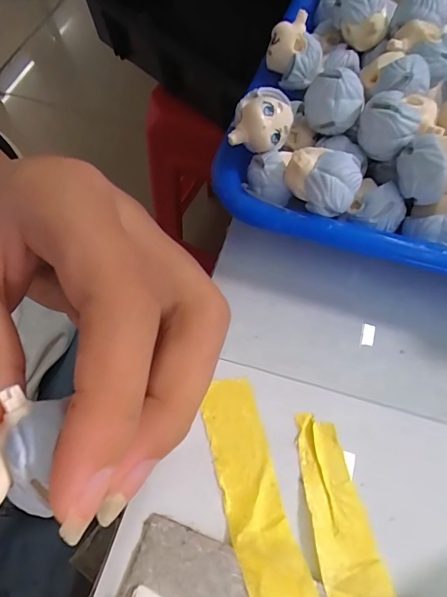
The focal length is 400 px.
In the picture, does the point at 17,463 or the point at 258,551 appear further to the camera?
the point at 258,551

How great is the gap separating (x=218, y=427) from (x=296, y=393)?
1.28 inches

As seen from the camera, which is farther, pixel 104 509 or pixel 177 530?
pixel 177 530

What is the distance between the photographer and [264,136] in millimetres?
153

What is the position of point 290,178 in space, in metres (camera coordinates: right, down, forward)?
(0.026, -0.046, 0.153)

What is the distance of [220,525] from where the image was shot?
13.3 cm

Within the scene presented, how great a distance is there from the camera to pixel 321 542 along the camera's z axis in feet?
0.422

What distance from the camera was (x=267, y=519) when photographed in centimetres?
13.4

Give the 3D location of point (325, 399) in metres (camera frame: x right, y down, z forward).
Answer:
(0.039, 0.038, 0.152)

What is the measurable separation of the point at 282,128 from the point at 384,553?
0.153 meters

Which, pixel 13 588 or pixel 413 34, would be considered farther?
pixel 13 588

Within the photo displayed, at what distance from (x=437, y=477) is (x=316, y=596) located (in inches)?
2.27

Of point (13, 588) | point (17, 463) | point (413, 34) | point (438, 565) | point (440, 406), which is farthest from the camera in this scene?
point (13, 588)

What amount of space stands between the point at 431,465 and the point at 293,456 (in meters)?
0.049

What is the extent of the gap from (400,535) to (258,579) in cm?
4.9

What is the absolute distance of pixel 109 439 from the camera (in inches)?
3.02

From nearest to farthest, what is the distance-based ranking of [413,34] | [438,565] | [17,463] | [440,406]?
[17,463] < [438,565] < [440,406] < [413,34]

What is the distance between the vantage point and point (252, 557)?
12.7 centimetres

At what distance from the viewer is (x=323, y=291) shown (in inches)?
6.61

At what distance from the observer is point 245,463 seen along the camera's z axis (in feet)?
0.468

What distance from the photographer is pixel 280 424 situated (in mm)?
149

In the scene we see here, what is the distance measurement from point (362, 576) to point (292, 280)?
0.347ft

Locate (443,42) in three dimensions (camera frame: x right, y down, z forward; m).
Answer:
(0.088, -0.103, 0.160)
